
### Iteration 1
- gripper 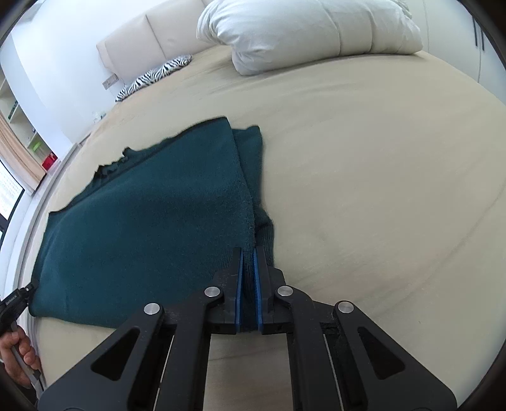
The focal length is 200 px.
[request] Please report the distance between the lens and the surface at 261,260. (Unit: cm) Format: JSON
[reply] {"estimate_cm": 9.7}

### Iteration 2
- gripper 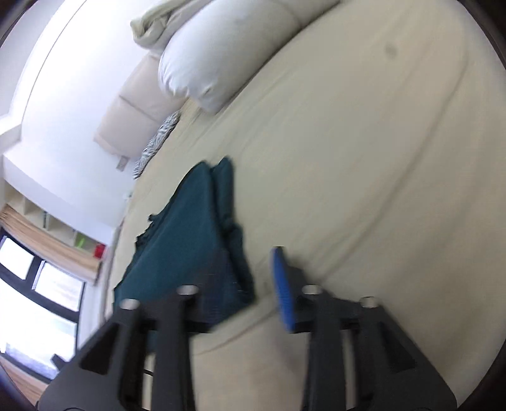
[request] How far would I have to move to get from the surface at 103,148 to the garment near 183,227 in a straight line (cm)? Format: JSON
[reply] {"estimate_cm": 185.5}
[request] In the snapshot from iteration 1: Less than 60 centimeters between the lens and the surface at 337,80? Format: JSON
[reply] {"estimate": true}
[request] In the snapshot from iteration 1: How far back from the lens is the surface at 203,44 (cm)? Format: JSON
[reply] {"estimate_cm": 104.1}
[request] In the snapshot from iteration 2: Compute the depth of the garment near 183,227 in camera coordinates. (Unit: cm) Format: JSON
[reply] {"estimate_cm": 22.4}
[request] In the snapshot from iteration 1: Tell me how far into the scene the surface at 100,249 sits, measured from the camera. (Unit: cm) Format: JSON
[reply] {"estimate_cm": 17.1}
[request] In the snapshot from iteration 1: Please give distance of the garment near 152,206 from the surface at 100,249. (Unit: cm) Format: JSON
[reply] {"estimate_cm": 8.5}
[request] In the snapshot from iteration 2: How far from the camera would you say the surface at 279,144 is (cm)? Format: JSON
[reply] {"estimate_cm": 17.8}
